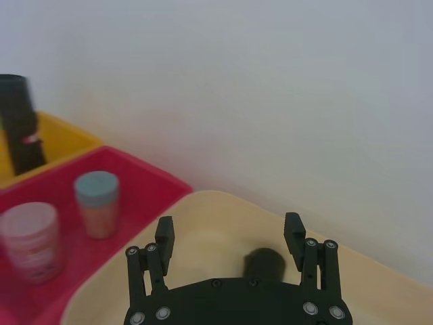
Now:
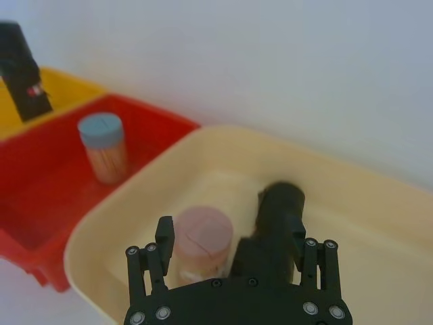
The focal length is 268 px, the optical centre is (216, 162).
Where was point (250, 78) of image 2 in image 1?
[243, 148]
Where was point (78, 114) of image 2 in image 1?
[74, 169]
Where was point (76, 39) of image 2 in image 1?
[76, 89]
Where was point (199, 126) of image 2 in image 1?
[191, 189]
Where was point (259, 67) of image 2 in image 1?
[251, 139]
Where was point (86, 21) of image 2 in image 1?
[89, 75]
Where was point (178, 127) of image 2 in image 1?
[171, 190]
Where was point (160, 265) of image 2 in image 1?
on the gripper
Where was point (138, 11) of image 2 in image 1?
[142, 76]
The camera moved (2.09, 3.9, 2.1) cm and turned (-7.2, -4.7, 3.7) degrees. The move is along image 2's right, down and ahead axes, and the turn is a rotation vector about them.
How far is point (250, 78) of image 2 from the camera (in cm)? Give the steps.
In image 1: (243, 148)
Lens distortion: small
With the camera's turn undone = (243, 148) rotated by (7.2, 4.7, -3.7) degrees = (264, 111)
Parallax in y = 111 - 78 = 33 px
Pixels from centre = 111 - 162 = -51 px
Depth = (focal length · move down - pixels from centre · move ahead) / parallax = (268 · 3.9 - (-51) · 2.1) / 33 = (1045.2 - (-107.1)) / 33 = 1152.3 / 33 = 34.9 cm
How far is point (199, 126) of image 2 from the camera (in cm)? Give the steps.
In image 1: (191, 189)
Lens distortion: small
With the camera's turn undone = (191, 189) rotated by (7.2, 4.7, -3.7) degrees = (214, 156)
Parallax in y = 156 - 126 = 30 px
Pixels from centre = 156 - 162 = -6 px
Depth = (focal length · move down - pixels from centre · move ahead) / parallax = (268 · 3.9 - (-6) · 2.1) / 30 = (1045.2 - (-12.6)) / 30 = 1057.8 / 30 = 35.3 cm
